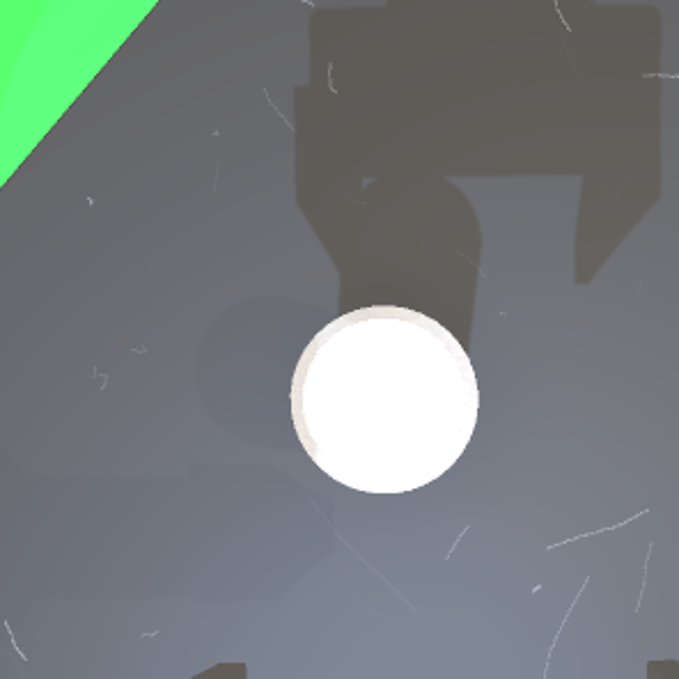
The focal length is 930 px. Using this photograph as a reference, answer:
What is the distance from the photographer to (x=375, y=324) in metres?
0.260

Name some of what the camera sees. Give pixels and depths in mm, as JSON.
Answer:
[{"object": "can", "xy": [384, 400], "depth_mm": 258}]

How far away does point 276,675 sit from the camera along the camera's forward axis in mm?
388

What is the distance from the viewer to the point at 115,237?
40.7 cm

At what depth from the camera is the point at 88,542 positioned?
400 mm

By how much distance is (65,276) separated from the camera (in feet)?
1.339

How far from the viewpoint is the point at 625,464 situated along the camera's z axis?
0.380 meters

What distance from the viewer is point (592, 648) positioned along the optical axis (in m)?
0.376
